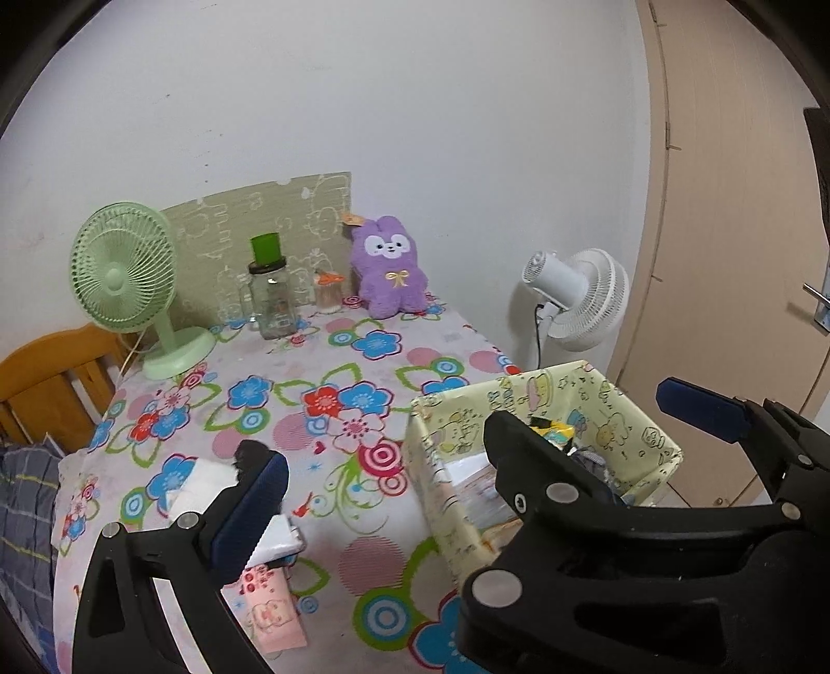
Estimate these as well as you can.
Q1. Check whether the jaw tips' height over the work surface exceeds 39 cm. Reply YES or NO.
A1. NO.

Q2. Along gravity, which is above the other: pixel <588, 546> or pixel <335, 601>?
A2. The one that's higher is pixel <588, 546>.

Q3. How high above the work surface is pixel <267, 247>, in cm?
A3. Pixel <267, 247> is 16.6 cm above the work surface.

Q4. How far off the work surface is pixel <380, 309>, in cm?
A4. Pixel <380, 309> is 2.0 cm above the work surface.

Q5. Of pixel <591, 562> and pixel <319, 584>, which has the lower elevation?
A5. Of pixel <591, 562> and pixel <319, 584>, pixel <319, 584> is lower.

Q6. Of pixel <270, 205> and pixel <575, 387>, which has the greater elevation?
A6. Of pixel <270, 205> and pixel <575, 387>, pixel <270, 205> is higher.

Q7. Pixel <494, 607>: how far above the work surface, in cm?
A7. Pixel <494, 607> is 21.8 cm above the work surface.

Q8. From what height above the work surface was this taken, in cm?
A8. The camera is 26.7 cm above the work surface.

